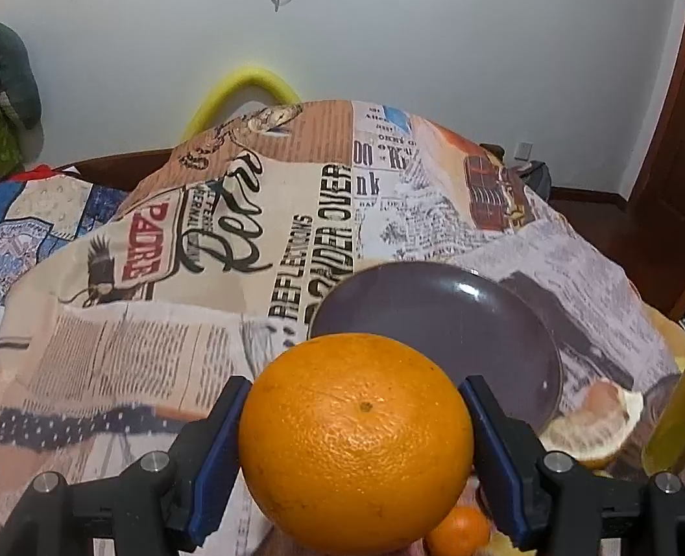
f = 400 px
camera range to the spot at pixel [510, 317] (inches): 12.5
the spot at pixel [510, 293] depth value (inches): 13.1
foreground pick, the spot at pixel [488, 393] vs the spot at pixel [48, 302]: spot at pixel [488, 393]
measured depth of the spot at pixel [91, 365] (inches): 10.2
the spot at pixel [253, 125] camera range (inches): 24.9
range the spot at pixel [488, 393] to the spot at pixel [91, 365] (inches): 11.2
